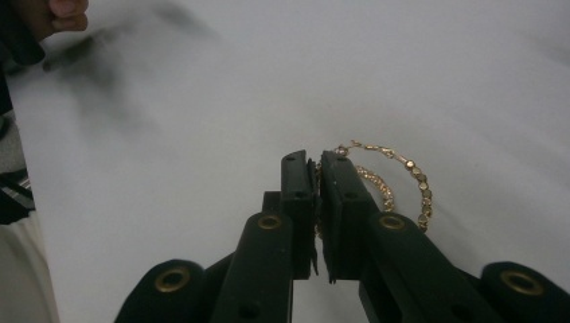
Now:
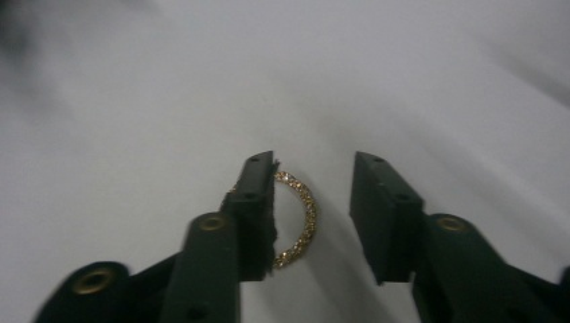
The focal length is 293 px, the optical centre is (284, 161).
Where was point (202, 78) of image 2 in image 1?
[267, 92]
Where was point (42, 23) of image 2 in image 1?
[123, 59]
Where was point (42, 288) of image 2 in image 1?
hidden
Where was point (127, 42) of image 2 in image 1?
[196, 67]
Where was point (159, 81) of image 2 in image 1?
[230, 97]
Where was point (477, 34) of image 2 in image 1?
[519, 31]
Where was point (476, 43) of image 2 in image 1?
[518, 40]
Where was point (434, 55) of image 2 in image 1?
[479, 54]
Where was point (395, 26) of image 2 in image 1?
[438, 32]
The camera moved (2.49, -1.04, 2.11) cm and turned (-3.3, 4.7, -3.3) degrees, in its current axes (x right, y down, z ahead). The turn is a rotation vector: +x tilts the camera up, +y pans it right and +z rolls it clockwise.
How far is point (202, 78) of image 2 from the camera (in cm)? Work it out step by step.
Match in image 1: (267, 92)
Lens distortion: small
Corrected for the turn = (267, 92) rotated by (3.3, -4.7, 3.3) degrees = (247, 72)
Shift in x = 247 − 202 = 45 px
Pixels from centre = 247 − 284 = -37 px
Depth = (focal length × move right − pixels from centre × move ahead) ÷ shift = (293 × 2.49 − (-37) × 2.11) ÷ 45 = (729.57 − (-78.07)) ÷ 45 = 807.64 ÷ 45 = 17.9 cm
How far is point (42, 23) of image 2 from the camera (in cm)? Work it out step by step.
Match in image 1: (123, 59)
Lens distortion: small
Corrected for the turn = (123, 59) rotated by (3.3, -4.7, 3.3) degrees = (93, 23)
Shift in x = 93 − 42 = 51 px
Pixels from centre = 93 − 284 = -191 px
Depth = (focal length × move right − pixels from centre × move ahead) ÷ shift = (293 × 2.49 − (-191) × 2.11) ÷ 51 = (729.57 − (-403.01)) ÷ 51 = 1132.58 ÷ 51 = 22.2 cm
